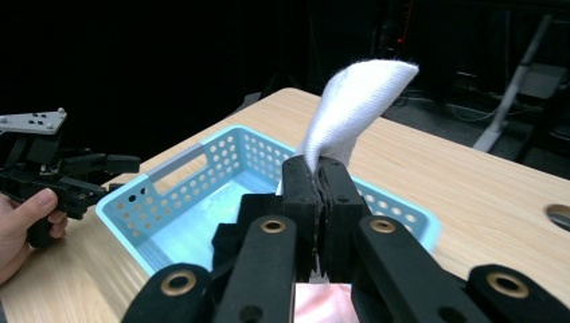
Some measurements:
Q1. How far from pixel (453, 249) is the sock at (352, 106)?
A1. ~0.31 metres

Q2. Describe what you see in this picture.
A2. Your gripper is holding up a piece of knitted fabric in front of a plastic basket on a wooden table, while a person's hand holds another gripper on the left.

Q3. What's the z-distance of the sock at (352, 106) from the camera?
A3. ~0.11 metres

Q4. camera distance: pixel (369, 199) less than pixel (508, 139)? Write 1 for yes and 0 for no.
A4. 1

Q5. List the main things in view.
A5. Fabric items, basket, table, two grippers, a hand

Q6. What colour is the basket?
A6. Light blue

